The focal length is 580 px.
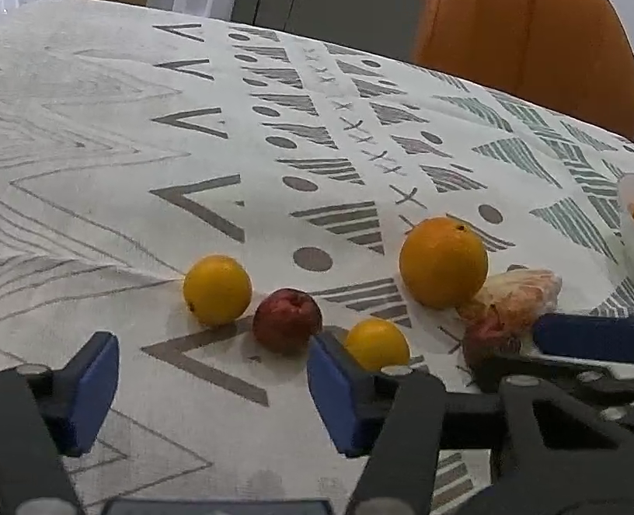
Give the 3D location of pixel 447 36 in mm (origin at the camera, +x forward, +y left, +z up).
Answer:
(710, -179, 284)

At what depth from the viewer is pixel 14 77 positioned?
30.4 cm

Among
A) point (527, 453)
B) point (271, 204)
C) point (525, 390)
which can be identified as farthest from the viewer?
point (271, 204)

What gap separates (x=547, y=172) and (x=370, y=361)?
0.989 feet

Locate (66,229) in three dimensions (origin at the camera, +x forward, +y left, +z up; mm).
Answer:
(217, 100, 10)

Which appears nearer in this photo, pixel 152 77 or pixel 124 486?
pixel 124 486

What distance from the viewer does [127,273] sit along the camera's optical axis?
0.697 feet

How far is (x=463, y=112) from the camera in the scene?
473 mm

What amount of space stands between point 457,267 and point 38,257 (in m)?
0.172

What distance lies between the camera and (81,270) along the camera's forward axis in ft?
0.669

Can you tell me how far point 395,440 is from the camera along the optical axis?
0.082 m

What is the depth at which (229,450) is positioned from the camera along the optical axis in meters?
0.170

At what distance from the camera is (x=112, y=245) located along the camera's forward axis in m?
0.220

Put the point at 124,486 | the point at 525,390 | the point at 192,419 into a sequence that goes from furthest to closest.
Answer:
the point at 192,419 → the point at 124,486 → the point at 525,390

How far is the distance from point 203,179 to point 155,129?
0.055 meters

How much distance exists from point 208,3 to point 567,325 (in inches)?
62.73

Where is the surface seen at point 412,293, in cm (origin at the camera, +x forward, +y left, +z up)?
(25.9, -4.3, -1.6)

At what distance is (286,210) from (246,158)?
4.6 cm

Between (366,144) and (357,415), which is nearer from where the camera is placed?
(357,415)

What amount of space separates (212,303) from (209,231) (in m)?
0.054

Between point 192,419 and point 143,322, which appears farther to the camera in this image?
point 143,322

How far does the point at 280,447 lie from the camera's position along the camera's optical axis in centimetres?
17.9

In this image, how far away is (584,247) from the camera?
0.354 metres
